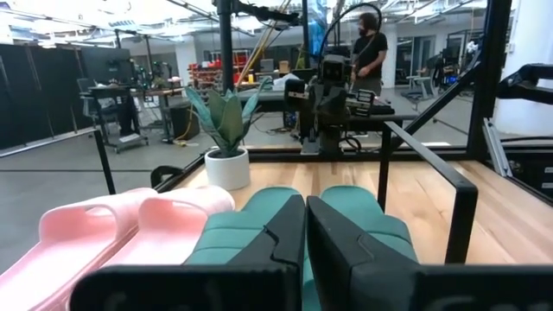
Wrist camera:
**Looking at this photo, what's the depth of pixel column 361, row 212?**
Looks like 32.7 cm.

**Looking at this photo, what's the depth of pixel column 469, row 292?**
Looks like 3.6 cm.

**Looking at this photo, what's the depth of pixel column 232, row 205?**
Looks like 42.0 cm.

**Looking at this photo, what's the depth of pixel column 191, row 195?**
Looks like 39.1 cm.

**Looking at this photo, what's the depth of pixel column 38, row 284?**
Looks like 31.2 cm.

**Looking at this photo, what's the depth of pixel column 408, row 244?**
Looks like 23.9 cm.

